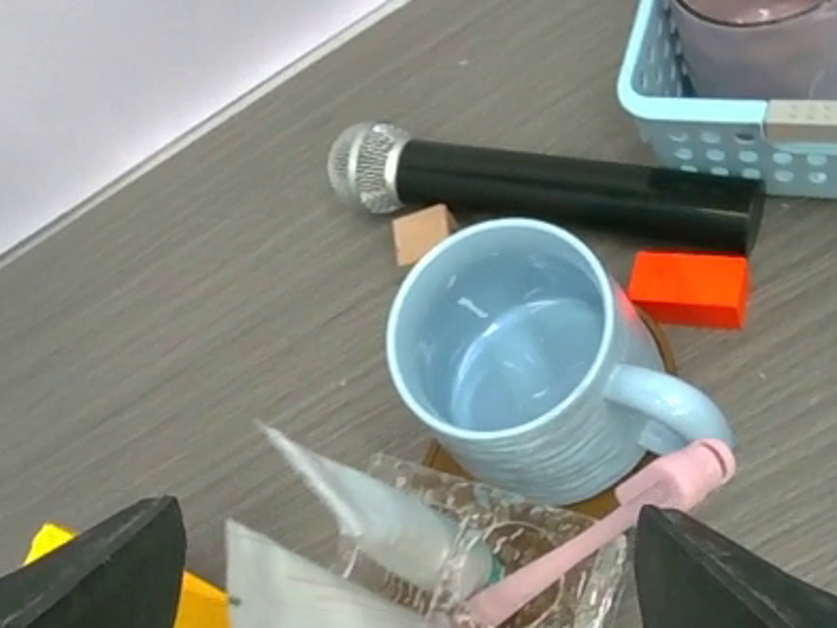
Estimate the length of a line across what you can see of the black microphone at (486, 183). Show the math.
Actual size ≈ 22.3 cm
Edge pixels: (331, 159), (756, 226)
Size in pixels = √((756 − 331)² + (226 − 159)²) = 430 px
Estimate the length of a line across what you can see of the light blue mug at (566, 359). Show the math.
Actual size ≈ 8.5 cm
Edge pixels: (452, 452), (631, 307)
Size in pixels = √((631 − 452)² + (452 − 307)²) = 230 px
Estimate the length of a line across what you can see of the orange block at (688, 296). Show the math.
Actual size ≈ 3.2 cm
Edge pixels: (687, 325), (690, 254)
Size in pixels = √((690 − 687)² + (325 − 254)²) = 71 px
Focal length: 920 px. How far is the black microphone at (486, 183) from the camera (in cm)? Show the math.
Distance from the camera = focal length × actual size ÷ size in pixels = 920 × 22.3 ÷ 430 = 47.7 cm
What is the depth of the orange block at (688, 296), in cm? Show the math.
Distance from the camera = focal length × actual size ÷ size in pixels = 920 × 3.2 ÷ 71 = 41.5 cm
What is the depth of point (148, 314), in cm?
57.9
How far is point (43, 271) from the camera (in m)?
0.630
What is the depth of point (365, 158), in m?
0.491
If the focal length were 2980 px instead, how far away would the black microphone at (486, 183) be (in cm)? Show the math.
Distance from the camera = focal length × actual size ÷ size in pixels = 2980 × 22.3 ÷ 430 = 154.5 cm
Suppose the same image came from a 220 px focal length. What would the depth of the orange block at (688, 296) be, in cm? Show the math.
Distance from the camera = focal length × actual size ÷ size in pixels = 220 × 3.2 ÷ 71 = 9.9 cm
